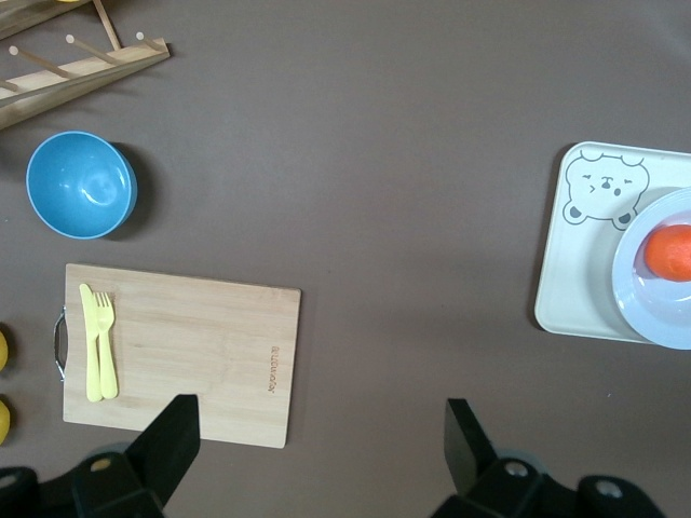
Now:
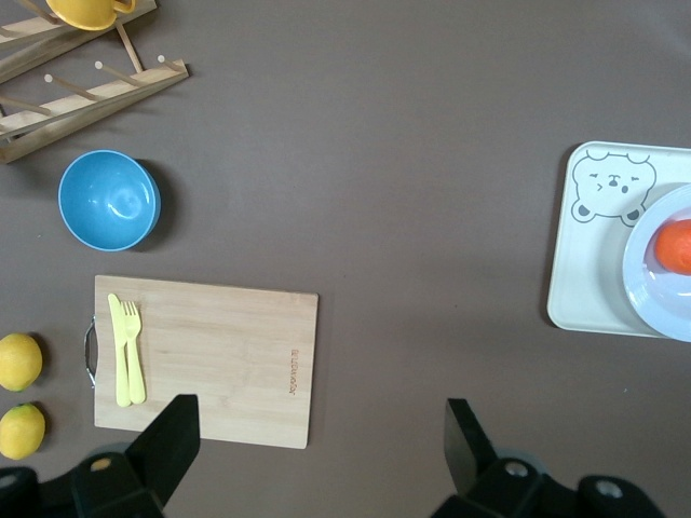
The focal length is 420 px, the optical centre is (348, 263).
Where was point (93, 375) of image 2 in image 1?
[62, 368]
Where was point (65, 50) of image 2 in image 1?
[36, 21]
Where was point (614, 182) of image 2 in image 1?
[607, 185]
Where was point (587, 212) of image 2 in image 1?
[579, 213]
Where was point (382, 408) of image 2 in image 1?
[364, 408]
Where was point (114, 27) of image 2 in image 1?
[91, 0]
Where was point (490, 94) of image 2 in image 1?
[485, 88]
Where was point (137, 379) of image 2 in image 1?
[109, 373]
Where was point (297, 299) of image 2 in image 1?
[279, 294]
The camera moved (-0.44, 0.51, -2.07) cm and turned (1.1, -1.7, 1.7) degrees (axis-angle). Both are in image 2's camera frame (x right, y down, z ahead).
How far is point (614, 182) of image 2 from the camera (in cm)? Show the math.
In image 1: (607, 185)
Lens distortion: small
Corrected for the turn = (607, 185) rotated by (-1.1, 1.7, -1.7) degrees = (621, 184)
Shift in x = 621 - 614 = 7 px, too small to triangulate
Depth: about 58.0 cm
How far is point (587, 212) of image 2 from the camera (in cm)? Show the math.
In image 1: (579, 213)
Lens distortion: small
Corrected for the turn = (579, 213) rotated by (-1.1, 1.7, -1.7) degrees = (593, 213)
Shift in x = 593 - 587 = 6 px, too small to triangulate
Depth: about 58.6 cm
